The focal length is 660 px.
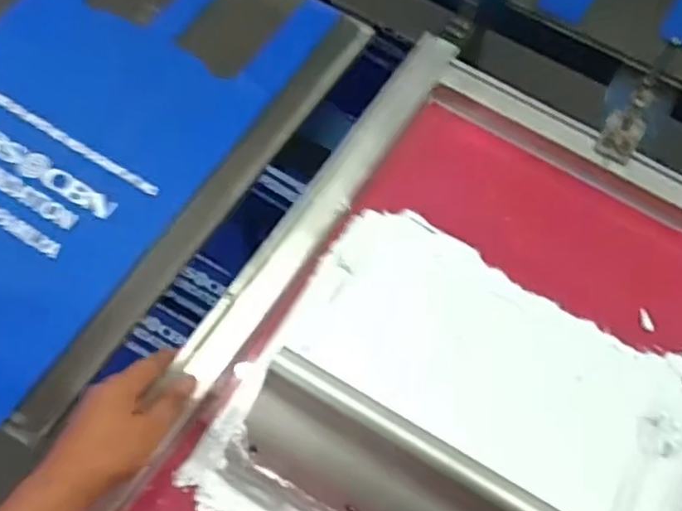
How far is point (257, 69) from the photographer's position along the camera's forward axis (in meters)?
0.78

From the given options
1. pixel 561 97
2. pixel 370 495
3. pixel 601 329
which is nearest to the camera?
pixel 370 495

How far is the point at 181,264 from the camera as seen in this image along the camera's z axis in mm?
672

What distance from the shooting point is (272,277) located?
61.9cm

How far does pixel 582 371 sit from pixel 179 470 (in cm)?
38.0

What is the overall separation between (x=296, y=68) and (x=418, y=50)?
13.8cm

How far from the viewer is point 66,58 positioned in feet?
2.58

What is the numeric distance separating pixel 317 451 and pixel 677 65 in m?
0.63

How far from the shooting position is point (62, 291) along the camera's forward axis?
0.65 m

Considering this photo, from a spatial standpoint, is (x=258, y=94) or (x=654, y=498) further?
(x=258, y=94)

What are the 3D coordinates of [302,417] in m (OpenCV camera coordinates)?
(-0.029, 0.123, 0.486)

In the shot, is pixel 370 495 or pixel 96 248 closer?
pixel 370 495

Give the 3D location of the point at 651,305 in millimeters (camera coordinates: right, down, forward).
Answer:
(303, 52, 662)

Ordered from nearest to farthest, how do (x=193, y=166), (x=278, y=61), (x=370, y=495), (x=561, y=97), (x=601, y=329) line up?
(x=370, y=495)
(x=601, y=329)
(x=193, y=166)
(x=278, y=61)
(x=561, y=97)

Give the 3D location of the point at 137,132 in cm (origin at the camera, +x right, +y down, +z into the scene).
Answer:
(-22.2, -12.9, 74.0)

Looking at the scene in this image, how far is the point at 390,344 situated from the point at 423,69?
0.31 m

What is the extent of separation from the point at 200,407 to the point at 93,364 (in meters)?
0.13

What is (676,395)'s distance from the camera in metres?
0.62

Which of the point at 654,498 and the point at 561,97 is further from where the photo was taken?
the point at 561,97

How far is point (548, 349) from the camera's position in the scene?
63.6cm

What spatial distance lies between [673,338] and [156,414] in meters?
0.49

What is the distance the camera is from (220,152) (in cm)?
72.5

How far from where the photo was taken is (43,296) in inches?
25.27
